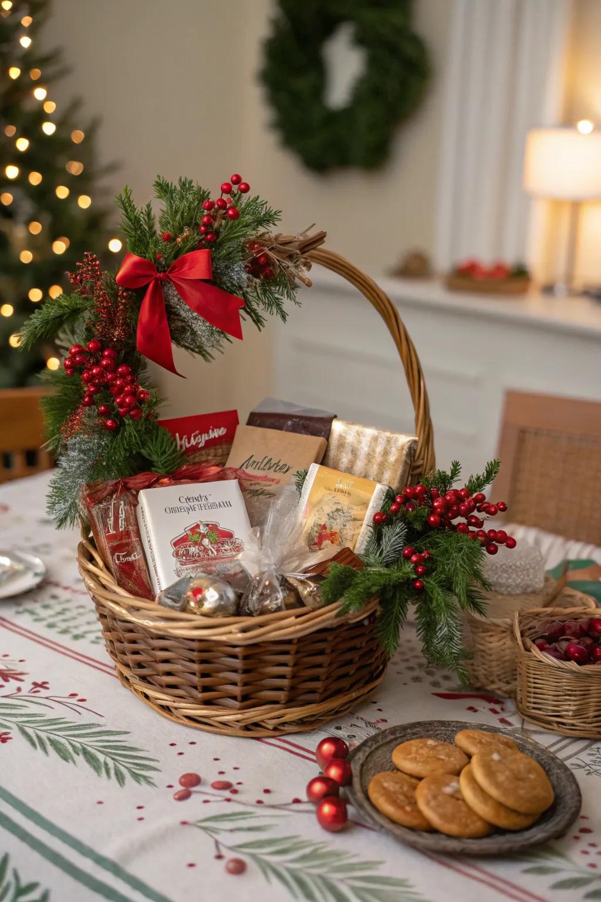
greater camera distance (the frosted berry sprig at (x=451, y=513), the stoneware plate at (x=451, y=845)): frosted berry sprig
estimated width of the small wicker basket at (x=254, y=648) (feet): 1
the pine greenery sprig at (x=399, y=575) depth value (feet): 4
